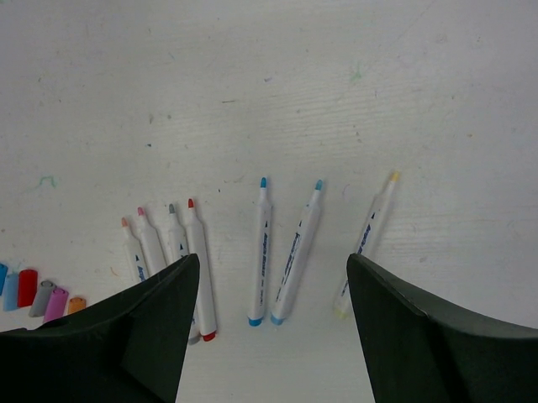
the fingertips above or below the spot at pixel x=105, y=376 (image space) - above
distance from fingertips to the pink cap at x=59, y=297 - 232 mm
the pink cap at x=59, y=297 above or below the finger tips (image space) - below
